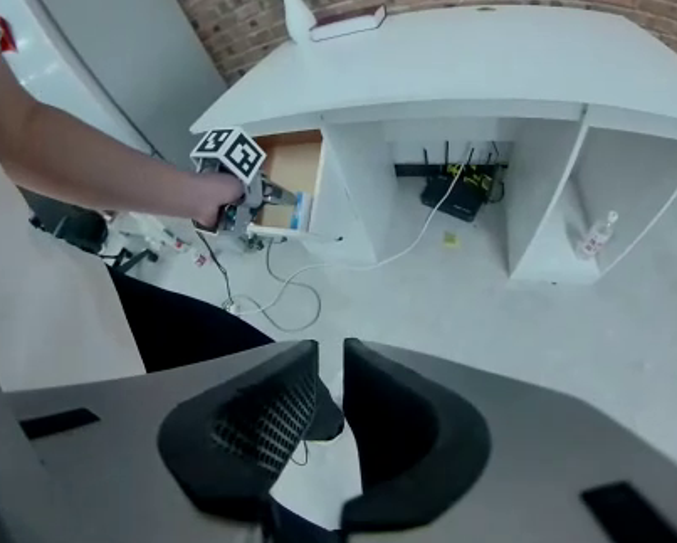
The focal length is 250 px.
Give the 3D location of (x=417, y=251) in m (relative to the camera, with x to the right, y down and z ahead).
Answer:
(0.349, -0.081, 1.106)

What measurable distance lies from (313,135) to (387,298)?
0.702 m

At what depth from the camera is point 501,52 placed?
0.349 meters

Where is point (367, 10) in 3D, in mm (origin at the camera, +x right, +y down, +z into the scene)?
(110, -824, 547)

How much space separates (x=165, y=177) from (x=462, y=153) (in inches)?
46.00

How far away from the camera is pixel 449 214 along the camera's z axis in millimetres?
1122

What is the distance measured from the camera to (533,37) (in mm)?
345

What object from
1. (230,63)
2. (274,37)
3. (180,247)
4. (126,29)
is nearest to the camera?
(126,29)

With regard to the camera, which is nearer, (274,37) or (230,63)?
(274,37)

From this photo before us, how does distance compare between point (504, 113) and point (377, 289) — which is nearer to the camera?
point (504, 113)

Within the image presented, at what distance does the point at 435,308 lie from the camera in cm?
99.0

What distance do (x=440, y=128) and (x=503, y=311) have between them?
2.482ft

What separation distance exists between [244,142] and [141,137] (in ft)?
2.456

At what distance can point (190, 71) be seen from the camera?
30.38 inches

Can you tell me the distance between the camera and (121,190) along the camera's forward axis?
246 millimetres

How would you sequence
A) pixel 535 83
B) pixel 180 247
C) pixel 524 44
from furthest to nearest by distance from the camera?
pixel 180 247, pixel 524 44, pixel 535 83

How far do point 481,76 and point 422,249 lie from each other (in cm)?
81.1

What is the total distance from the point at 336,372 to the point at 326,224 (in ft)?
2.057

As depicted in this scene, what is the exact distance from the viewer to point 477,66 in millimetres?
347

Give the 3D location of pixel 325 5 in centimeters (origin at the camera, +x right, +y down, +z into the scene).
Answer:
(-3.6, -96.9, 61.7)

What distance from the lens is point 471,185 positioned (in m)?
1.092

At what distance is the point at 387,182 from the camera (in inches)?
42.85

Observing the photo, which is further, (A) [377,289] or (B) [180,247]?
(B) [180,247]
